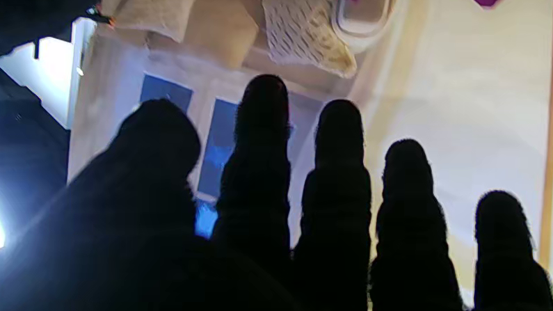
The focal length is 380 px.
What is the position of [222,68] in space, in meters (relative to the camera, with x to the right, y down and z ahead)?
(-0.115, -0.192, 0.835)

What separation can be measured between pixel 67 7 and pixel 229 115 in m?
0.577

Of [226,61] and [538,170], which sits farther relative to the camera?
[226,61]

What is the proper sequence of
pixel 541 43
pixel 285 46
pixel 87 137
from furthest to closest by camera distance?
pixel 87 137 → pixel 285 46 → pixel 541 43

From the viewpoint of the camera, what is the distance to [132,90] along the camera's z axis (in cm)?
97.9

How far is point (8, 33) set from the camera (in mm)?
232

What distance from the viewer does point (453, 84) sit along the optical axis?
1.826ft

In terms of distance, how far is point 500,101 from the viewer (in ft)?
1.678

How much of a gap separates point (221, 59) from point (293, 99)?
209mm

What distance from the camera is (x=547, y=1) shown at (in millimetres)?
444

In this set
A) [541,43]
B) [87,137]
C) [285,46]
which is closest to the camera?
[541,43]

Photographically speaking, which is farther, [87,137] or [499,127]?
[87,137]

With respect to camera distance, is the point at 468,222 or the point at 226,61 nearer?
the point at 468,222

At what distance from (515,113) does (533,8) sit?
0.144m

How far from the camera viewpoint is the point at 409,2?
23.54 inches

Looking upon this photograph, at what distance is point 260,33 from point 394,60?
309mm

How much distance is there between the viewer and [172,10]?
0.900 metres

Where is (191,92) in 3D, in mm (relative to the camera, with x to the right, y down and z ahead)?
(-189, -145, 880)

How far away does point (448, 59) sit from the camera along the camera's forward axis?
0.560 metres

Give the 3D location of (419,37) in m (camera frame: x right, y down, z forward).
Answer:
(0.236, -0.194, 0.592)

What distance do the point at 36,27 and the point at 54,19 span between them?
1.1cm

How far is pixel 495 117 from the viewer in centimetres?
51.9

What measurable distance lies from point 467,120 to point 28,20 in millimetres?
538
